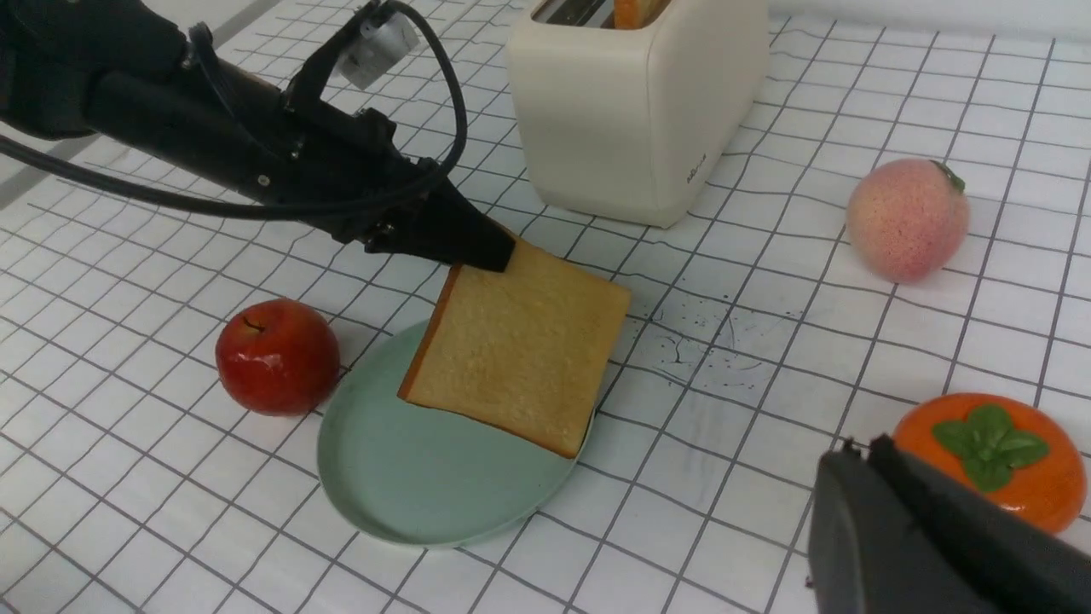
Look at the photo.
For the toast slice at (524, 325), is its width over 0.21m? nope
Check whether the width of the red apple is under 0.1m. yep
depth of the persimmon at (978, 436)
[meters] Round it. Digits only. 0.39
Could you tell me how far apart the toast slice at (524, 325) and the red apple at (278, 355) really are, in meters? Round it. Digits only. 0.18
